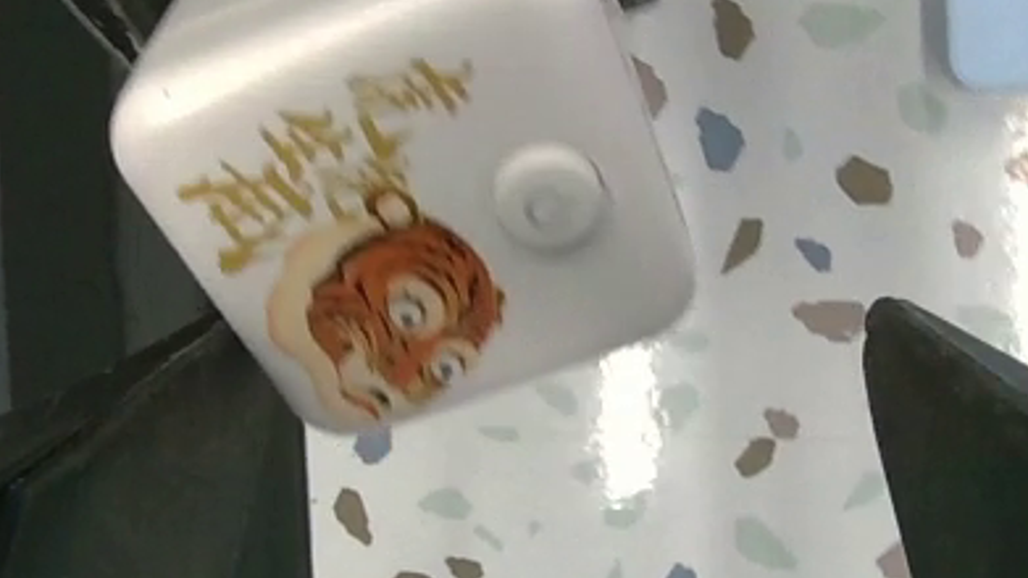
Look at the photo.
**Question:** Can you tell me whether the white cube socket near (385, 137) or the round power button is smaller in real life?
(a) the round power button (b) the white cube socket
**Answer:** a

**Question:** What horizontal direction, left or right, takes the white cube socket to the round power button in this picture?
(a) right (b) left
**Answer:** a

